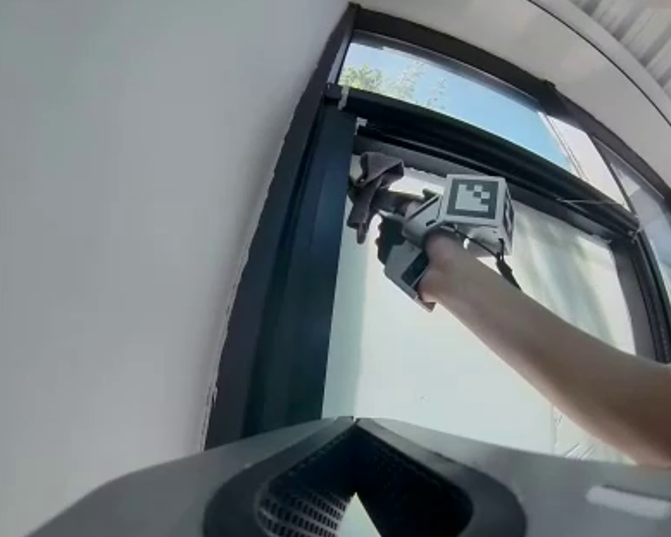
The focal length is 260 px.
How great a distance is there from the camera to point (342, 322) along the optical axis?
0.346m

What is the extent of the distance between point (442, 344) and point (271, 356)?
0.251m

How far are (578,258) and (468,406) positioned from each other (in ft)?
1.666

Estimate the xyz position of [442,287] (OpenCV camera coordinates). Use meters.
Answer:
(0.112, 0.019, 0.260)

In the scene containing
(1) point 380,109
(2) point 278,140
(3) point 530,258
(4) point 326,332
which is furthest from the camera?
(3) point 530,258

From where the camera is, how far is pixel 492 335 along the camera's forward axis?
0.734 feet

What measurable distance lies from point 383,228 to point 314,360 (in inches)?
7.60

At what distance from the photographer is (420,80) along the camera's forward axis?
2.560 feet

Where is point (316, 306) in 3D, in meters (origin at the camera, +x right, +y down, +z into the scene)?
(-0.019, 0.038, 0.262)

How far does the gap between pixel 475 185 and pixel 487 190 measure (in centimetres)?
1.4

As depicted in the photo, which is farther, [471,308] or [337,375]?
[337,375]

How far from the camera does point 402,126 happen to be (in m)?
0.425

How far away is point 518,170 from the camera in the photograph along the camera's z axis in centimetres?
44.9

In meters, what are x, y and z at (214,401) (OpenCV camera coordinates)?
(-0.103, 0.110, 0.192)

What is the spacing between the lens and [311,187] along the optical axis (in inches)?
13.09

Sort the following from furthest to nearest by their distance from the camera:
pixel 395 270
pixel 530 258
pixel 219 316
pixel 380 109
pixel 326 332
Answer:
pixel 530 258 > pixel 380 109 > pixel 395 270 > pixel 326 332 > pixel 219 316

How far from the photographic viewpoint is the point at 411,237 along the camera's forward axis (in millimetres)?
284

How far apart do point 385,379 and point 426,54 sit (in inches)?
49.75

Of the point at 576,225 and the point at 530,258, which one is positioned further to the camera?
the point at 576,225

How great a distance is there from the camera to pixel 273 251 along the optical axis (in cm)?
26.3

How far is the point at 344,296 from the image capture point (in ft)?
1.191

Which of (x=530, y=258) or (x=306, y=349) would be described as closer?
(x=306, y=349)

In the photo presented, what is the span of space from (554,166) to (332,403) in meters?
0.632
